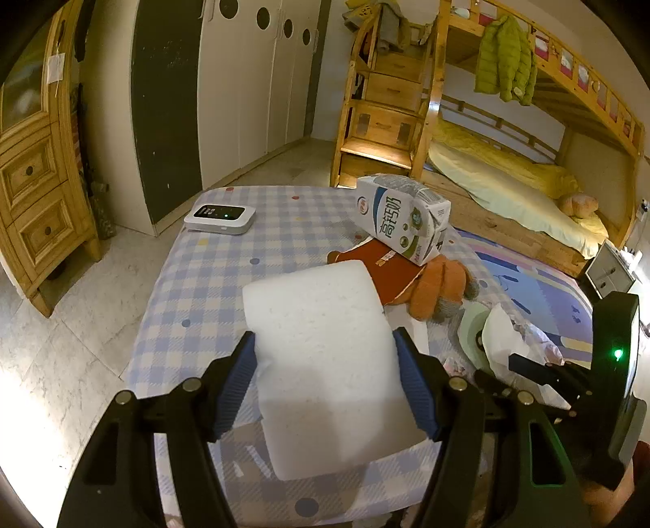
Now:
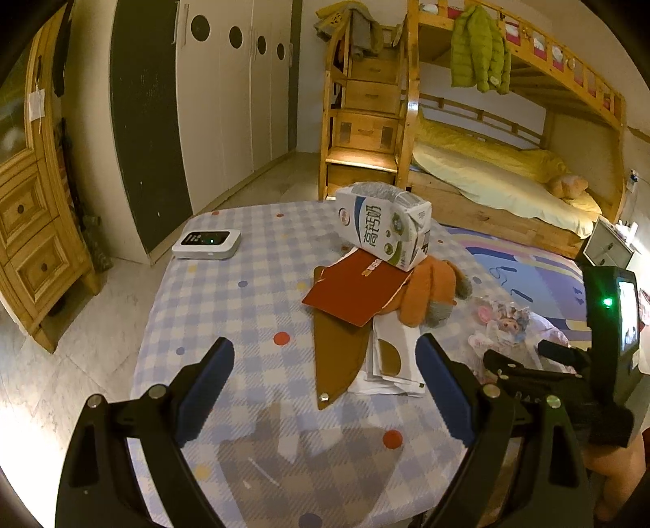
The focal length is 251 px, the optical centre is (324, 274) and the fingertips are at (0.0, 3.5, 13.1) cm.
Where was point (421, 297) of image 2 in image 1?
[431, 292]
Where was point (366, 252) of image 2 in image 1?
[381, 242]
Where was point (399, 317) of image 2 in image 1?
[408, 310]
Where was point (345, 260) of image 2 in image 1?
[360, 248]
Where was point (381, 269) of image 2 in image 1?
[394, 261]
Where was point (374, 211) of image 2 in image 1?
[394, 204]
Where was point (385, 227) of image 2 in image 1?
[403, 220]
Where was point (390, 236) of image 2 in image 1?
[407, 229]
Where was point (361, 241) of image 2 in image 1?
[377, 231]
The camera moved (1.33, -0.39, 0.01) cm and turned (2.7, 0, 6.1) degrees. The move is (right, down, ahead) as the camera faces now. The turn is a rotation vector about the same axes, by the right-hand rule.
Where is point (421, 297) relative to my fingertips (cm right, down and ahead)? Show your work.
Same point in image 1: (431, 292)
Lens distortion: too large to triangulate
Depth: about 22.1 cm
Right of the camera: about 9.0 cm
Down from the camera: about 2.1 cm
From the fingertips = (right, down, depth) - fingertips = (9.0, 2.1, 22.1) - (0.0, 3.5, 13.1) = (9.0, -1.4, 9.0) cm
Would closing now pinch that exact spot? no
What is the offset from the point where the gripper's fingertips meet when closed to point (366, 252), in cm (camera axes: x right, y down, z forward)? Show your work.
Same point in image 1: (381, 242)
Lens distortion: too large to triangulate
Depth: about 27.8 cm
Right of the camera = (x - centre x) * depth / focal length = (366 - 324) * 27.8 / 251 = 4.7 cm
Down from the camera = (y - centre y) * depth / focal length = (252 - 274) * 27.8 / 251 = -2.4 cm
From the fingertips = (right, down, depth) - fingertips = (4.7, -2.4, 27.8) - (0.0, 3.5, 13.1) = (4.7, -5.9, 14.7) cm
Would closing now pinch that exact spot? no
